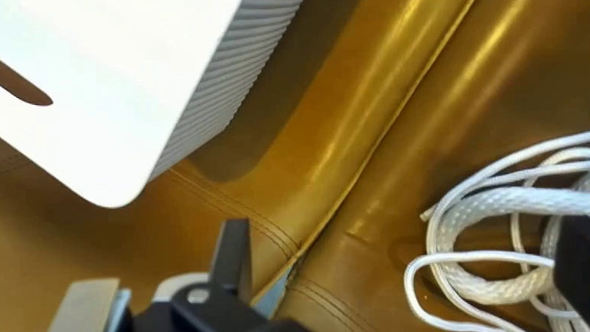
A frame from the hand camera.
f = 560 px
- At what distance from the camera does point (185, 48) appear in cm?
= 44
- Check whether point (172, 144) lies at a greater depth than point (78, 205).
= No.
- How far does the camera sit from point (42, 67) in cm?
= 41
